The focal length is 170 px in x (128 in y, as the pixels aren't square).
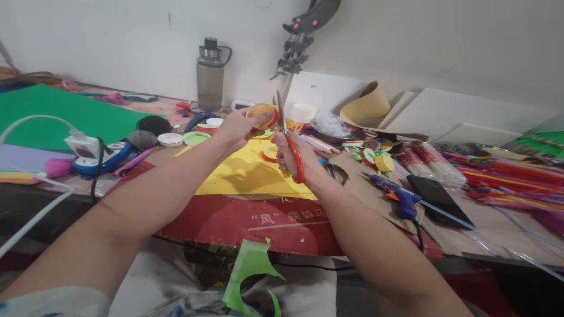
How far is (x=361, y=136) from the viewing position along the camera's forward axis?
609mm

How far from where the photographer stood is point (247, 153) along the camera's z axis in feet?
1.364

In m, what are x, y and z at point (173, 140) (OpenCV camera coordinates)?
(-0.261, -0.059, 0.378)

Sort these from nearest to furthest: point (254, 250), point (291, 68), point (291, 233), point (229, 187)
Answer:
point (254, 250) → point (291, 233) → point (229, 187) → point (291, 68)

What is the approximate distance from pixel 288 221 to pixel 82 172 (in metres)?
0.377

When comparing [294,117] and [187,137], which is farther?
[294,117]

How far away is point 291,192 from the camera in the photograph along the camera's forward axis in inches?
13.45

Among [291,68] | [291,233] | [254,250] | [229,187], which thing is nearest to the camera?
[254,250]

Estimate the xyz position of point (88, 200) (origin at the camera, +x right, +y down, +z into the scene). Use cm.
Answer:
(-30.6, 8.8, 22.0)

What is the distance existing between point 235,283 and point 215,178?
224mm

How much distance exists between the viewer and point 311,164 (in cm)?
28.0

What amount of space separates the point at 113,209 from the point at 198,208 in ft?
0.368

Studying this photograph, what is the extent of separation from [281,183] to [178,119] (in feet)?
1.370

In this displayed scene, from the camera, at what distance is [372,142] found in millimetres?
594

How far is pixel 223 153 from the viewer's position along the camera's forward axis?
0.273 m

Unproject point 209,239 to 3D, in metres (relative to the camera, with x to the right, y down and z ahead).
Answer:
(-0.104, 0.154, 0.226)

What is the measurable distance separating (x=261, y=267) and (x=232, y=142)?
0.255m

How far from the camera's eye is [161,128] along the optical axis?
387mm

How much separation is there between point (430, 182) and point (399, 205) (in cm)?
25.2

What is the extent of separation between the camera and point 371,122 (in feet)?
2.534

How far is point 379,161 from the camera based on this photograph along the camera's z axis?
51.4 centimetres

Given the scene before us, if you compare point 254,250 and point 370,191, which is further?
point 370,191

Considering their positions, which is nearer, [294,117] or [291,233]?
[291,233]
